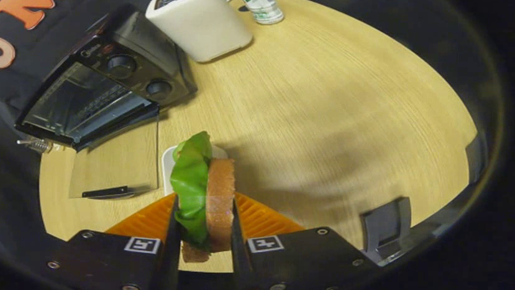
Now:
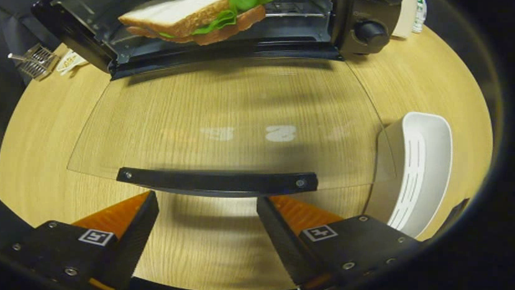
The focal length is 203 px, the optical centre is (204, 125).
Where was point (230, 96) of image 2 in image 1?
[122, 149]
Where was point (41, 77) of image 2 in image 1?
[47, 151]
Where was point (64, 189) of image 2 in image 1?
[73, 216]
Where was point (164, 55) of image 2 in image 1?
[94, 133]
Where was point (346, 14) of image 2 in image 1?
[136, 85]
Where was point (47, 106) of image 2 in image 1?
[56, 171]
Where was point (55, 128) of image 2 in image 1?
[63, 184]
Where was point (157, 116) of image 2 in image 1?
[99, 167]
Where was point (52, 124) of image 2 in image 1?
[61, 181]
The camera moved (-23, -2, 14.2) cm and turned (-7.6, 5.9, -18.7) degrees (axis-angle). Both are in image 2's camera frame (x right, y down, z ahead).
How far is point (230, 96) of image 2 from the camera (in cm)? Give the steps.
Same point in image 1: (122, 149)
Lens distortion: too large to triangulate
Depth ~ 21.7 cm
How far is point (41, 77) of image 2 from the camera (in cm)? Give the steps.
Same point in image 1: (47, 151)
Lens distortion: too large to triangulate
Depth ~ 45.9 cm
